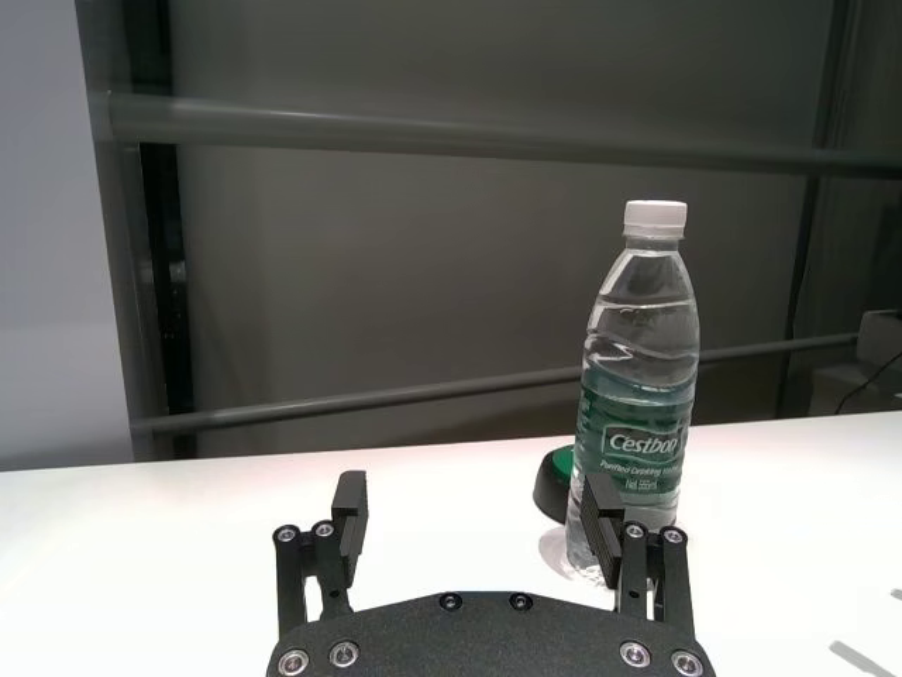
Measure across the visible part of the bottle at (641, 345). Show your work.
Physical size ≈ 16.7 cm
Edges: (625, 506), (656, 201)
Size in pixels = √((656 - 625)² + (506 - 201)²) = 307 px
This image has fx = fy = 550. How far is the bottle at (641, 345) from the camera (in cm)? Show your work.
Depth = focal length · physical size / size in pixels = 550 · 16.7 / 307 = 29.9 cm
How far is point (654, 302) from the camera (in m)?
0.289
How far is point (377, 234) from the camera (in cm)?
90.3
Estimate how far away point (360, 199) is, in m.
0.879
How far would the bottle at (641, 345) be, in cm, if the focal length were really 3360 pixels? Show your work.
Depth = focal length · physical size / size in pixels = 3360 · 16.7 / 307 = 182.8 cm
